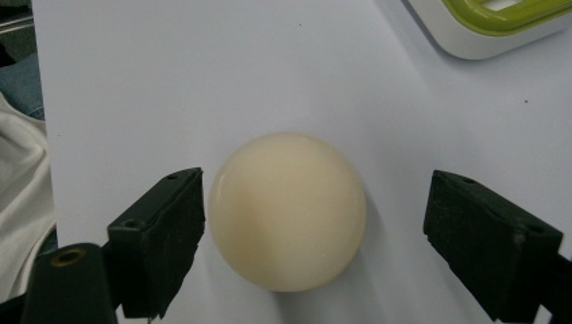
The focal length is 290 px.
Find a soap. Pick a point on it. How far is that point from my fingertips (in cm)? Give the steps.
Where the fingertips would meet: pixel (308, 178), depth ≈ 11.2 cm
Soap: pixel (288, 209), depth ≈ 11.2 cm
Forward = object depth − fingertip depth = 11.2 − 11.2 = 0.0 cm
Right of the fingertips ≈ -0.8 cm
Down from the fingertips ≈ 1.2 cm
Straight-line distance = √(forward² + right² + down²) = √(0.0² + (-0.8)² + 1.2²) = 1.4 cm
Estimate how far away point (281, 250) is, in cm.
10.8
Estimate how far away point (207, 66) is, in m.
0.18
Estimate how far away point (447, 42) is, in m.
0.16
